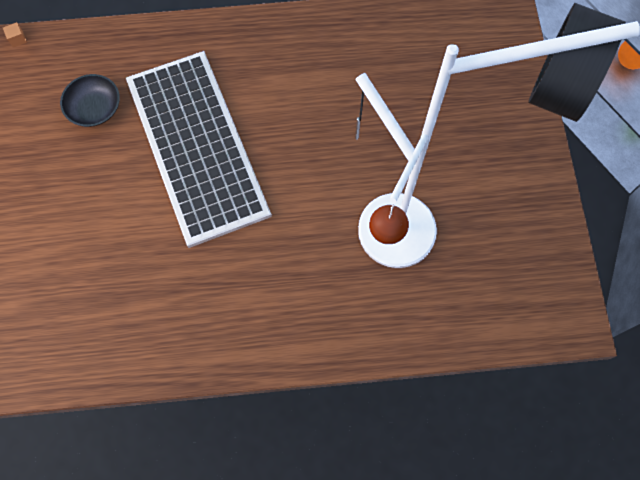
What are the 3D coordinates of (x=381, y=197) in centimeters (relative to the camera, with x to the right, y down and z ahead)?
(9.1, -6.3, 105.4)

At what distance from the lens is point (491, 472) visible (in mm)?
1776

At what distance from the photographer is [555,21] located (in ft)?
6.370

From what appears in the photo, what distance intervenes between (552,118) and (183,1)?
1.476m

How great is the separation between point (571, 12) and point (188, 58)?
662mm

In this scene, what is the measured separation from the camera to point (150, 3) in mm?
2225

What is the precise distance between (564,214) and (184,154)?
0.575 m

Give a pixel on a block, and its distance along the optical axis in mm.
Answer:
(14, 35), 1133 mm

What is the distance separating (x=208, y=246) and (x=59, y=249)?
0.218 m

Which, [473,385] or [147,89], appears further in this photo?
[473,385]

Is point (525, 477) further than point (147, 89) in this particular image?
Yes

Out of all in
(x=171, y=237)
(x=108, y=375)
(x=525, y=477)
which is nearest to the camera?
(x=108, y=375)

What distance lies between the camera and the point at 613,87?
1.876 meters

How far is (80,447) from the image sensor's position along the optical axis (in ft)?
5.888

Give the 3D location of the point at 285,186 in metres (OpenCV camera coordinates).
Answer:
(-0.052, -0.081, 1.075)

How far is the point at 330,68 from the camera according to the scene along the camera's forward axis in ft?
3.743

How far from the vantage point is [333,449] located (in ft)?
5.885

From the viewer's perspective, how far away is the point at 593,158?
2054 mm

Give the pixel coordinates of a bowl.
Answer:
(90,100)
